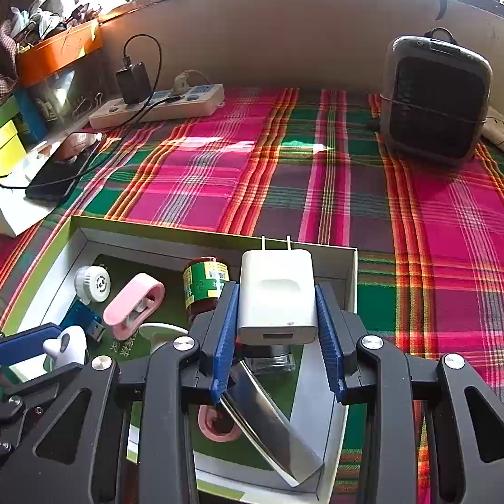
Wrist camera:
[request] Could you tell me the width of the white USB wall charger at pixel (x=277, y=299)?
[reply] about 3.0 centimetres
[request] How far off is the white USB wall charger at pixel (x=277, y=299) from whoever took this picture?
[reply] about 10.7 centimetres
